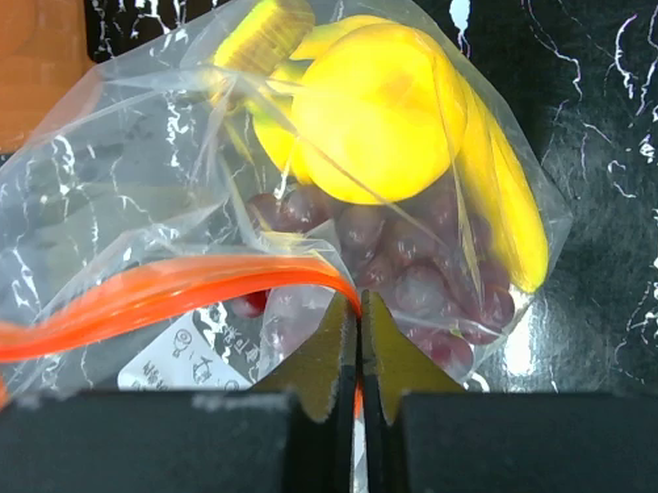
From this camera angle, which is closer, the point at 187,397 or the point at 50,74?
the point at 187,397

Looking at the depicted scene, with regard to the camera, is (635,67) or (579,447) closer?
(579,447)

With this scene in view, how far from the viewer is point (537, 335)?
0.299 meters

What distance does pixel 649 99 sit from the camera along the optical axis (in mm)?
250

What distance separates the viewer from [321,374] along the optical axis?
0.088 meters

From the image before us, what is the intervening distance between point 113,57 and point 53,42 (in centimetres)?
5.0

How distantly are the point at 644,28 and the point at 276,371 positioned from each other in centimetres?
26.3

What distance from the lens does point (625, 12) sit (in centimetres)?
24.5

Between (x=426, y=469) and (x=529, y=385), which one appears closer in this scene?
(x=426, y=469)

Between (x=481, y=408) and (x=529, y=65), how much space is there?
0.897ft

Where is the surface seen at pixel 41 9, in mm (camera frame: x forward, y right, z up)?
(287, -157, 129)

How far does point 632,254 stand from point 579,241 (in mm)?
28

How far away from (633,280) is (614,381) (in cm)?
6.3

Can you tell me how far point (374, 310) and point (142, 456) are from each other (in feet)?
0.310

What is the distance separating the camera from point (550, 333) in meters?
0.296

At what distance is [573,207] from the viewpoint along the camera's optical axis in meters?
0.275

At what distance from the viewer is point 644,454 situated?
3.1cm

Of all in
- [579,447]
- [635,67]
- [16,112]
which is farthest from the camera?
[16,112]

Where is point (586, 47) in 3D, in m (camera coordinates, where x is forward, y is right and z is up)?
(0.254, 0.134, 0.103)

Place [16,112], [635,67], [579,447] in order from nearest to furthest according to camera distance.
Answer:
1. [579,447]
2. [635,67]
3. [16,112]

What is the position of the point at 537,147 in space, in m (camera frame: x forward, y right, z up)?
(0.274, 0.115, 0.054)

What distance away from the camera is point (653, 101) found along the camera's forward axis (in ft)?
0.820

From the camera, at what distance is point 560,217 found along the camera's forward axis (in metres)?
0.278
